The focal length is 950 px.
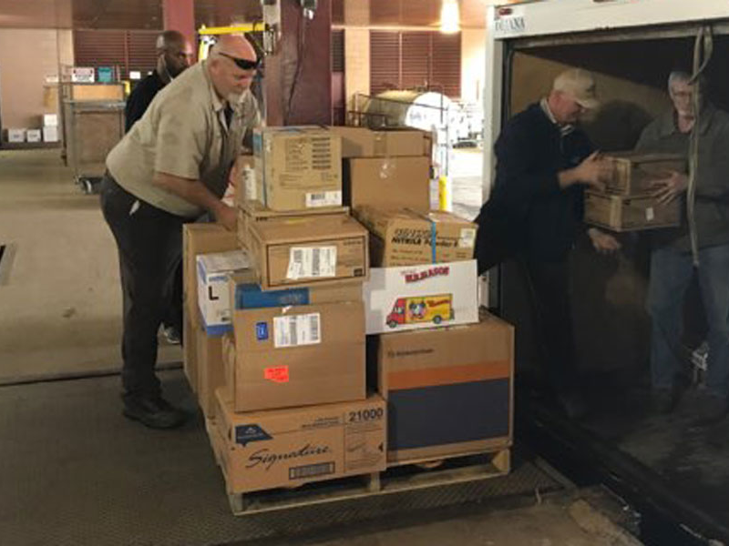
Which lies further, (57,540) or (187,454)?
(187,454)

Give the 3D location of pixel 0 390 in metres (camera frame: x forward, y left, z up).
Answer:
(4.47, 1.68, -0.55)

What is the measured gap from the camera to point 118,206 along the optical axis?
12.6 ft

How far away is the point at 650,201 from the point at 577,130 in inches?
17.3

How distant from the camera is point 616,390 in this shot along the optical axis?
4317 mm

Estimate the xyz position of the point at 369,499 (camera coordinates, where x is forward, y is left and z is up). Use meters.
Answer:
(3.23, -0.02, -0.77)

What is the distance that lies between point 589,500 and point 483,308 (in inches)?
32.7

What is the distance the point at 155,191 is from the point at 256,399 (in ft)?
3.72

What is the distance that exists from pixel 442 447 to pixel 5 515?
1.47 metres

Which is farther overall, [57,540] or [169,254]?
[169,254]

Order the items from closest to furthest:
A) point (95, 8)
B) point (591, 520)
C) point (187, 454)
point (591, 520), point (187, 454), point (95, 8)

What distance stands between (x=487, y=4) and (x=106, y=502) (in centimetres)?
225

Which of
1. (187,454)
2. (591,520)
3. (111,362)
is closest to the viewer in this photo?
(591,520)

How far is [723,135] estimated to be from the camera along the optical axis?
3.83 meters

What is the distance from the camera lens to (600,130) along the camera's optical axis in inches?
170

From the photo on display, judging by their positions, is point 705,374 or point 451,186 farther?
point 451,186

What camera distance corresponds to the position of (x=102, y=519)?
3.13 meters

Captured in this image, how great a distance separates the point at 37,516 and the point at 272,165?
1388 mm

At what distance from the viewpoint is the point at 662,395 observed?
421 cm

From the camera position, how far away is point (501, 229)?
12.4 ft

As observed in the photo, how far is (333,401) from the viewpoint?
3152mm

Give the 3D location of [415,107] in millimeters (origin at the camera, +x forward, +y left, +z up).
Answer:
(15901, -863, 2767)

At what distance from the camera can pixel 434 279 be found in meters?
3.25
